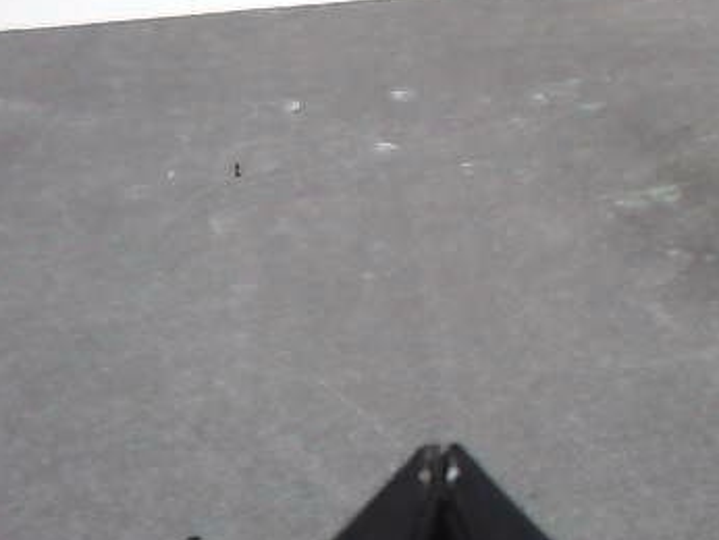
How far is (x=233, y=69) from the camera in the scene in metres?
0.614

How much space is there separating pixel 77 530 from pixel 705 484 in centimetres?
18.7

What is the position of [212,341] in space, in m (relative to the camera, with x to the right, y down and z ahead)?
(-0.055, 0.027, 0.362)

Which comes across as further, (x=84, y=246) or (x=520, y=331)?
(x=84, y=246)

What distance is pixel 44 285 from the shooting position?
41.1 centimetres

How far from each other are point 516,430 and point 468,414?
0.058ft

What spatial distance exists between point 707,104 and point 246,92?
26.9 cm

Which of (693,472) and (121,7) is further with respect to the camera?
(121,7)

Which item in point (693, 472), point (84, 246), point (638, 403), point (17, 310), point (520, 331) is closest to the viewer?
point (693, 472)

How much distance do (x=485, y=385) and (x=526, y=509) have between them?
59 millimetres

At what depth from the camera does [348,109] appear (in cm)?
54.3

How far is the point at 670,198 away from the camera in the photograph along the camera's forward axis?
420mm

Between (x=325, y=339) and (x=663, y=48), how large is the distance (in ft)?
1.115

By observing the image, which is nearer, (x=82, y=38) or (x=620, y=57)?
(x=620, y=57)

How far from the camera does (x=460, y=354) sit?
13.35 inches

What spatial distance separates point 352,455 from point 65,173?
27.4 cm

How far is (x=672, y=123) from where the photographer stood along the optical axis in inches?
19.15

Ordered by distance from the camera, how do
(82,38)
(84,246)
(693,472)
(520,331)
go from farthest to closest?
(82,38) → (84,246) → (520,331) → (693,472)

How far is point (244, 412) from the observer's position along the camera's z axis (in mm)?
325

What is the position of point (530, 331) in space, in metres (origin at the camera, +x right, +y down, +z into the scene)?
(0.064, 0.023, 0.347)

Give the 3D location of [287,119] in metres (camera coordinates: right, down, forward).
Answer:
(-0.040, -0.085, 0.536)

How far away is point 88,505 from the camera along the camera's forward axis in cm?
29.7

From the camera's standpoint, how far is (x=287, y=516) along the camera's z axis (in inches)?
11.14
